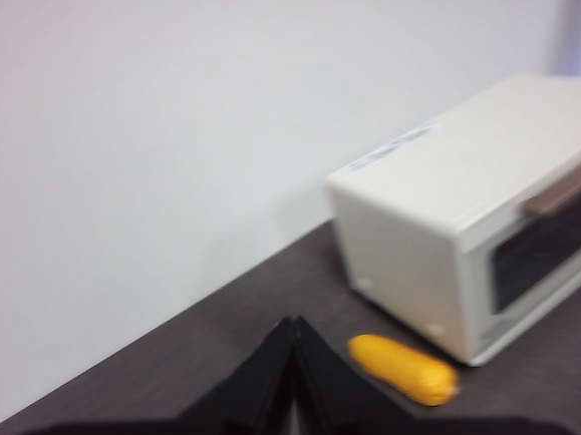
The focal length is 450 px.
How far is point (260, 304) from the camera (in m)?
0.722
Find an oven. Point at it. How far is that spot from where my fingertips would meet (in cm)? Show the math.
Where the fingertips would meet: pixel (296, 349), depth ≈ 12.3 cm
Oven: pixel (466, 221), depth ≈ 42.3 cm
Ahead = object depth - fingertip depth = 42.3 - 12.3 = 30.0 cm
Right of the fingertips ≈ 16.0 cm
Down from the fingertips ≈ -4.7 cm
Straight-line distance = √(ahead² + right² + down²) = √(30.0² + 16.0² + (-4.7)²) = 34.3 cm
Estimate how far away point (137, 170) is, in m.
0.635
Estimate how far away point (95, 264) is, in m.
0.640
